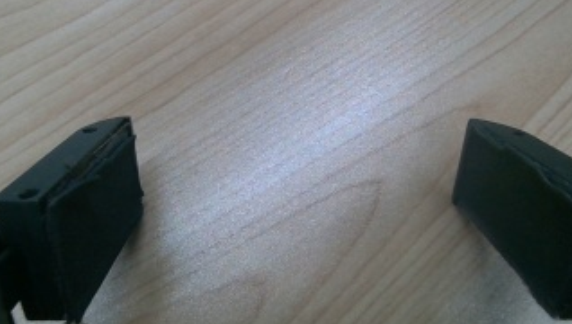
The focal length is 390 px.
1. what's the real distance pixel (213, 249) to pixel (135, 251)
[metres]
0.020 m.
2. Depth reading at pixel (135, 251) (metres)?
0.099 m.
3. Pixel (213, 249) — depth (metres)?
0.100 m.
